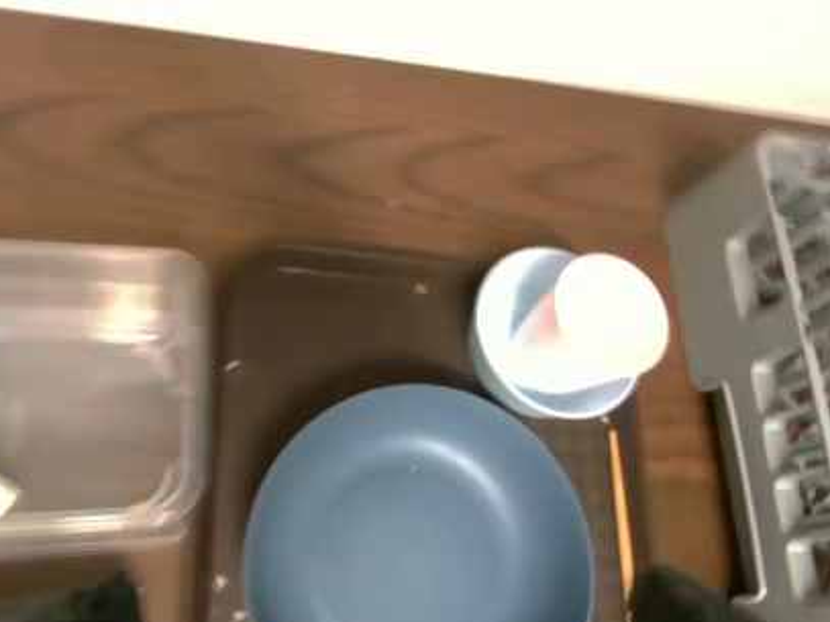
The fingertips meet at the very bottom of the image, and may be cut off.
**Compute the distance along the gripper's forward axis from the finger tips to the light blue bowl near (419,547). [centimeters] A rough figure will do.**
Measured along the approach axis, the fingertips are short of the light blue bowl near (419,547) by 25 centimeters.

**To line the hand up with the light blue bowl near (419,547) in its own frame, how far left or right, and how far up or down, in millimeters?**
To line the gripper up with the light blue bowl near (419,547) in its own frame, it should move 24 millimeters right and 211 millimeters down.

